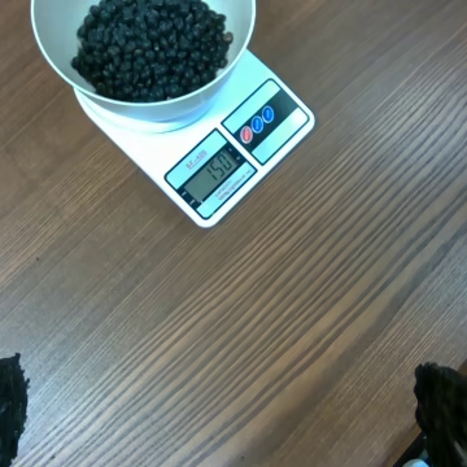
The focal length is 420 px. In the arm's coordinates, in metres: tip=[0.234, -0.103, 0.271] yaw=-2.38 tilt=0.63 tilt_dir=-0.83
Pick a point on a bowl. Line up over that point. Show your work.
Bowl: pixel (156, 110)
Going straight down, the gripper lands at: (223, 328)
Gap right in the picture ≈ -0.052 m
Gap up in the picture ≈ 0.161 m
Picture right, in the arm's axes = (cos(yaw), sin(yaw)) = (cos(-2.38), sin(-2.38)) = (-0.724, -0.690)
Picture up, in the arm's axes = (-sin(yaw), cos(yaw)) = (0.690, -0.724)
Move = gap right × picture right + gap up × picture up = -0.052 × (-0.724, -0.690) + 0.161 × (0.690, -0.724) = (0.149, -0.081) m
New position = tip + move = (0.234, -0.103) + (0.149, -0.081) = (0.383, -0.184) m
Distance to move = √(0.149² + (-0.081)²) = 0.170 m
Lined up already (within 0.02 m)? 0.170 ≥ 0.02, so no
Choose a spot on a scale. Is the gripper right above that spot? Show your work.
Scale: pixel (210, 153)
Going straight down, the gripper lands at: (223, 328)
Gap right in the picture ≈ -0.014 m
Gap up in the picture ≈ 0.155 m
Picture right, in the arm's axes = (cos(yaw), sin(yaw)) = (cos(-2.38), sin(-2.38)) = (-0.724, -0.690)
Picture up, in the arm's axes = (-sin(yaw), cos(yaw)) = (0.690, -0.724)
Move = gap right × picture right + gap up × picture up = -0.014 × (-0.724, -0.690) + 0.155 × (0.690, -0.724) = (0.117, -0.103) m
New position = tip + move = (0.234, -0.103) + (0.117, -0.103) = (0.351, -0.206) m
Distance to move = √(0.117² + (-0.103)²) = 0.156 m
Lined up (within 0.02 m)? 0.156 ≥ 0.02, so no
